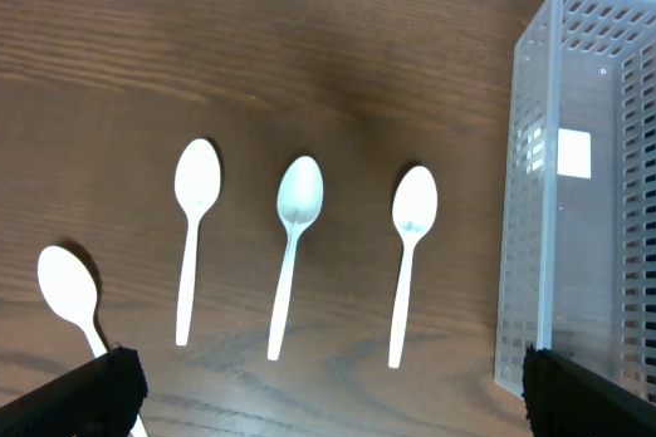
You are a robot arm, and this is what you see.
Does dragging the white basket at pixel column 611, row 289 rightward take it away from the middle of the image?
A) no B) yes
B) yes
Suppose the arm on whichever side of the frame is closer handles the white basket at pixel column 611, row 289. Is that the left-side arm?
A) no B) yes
A) no
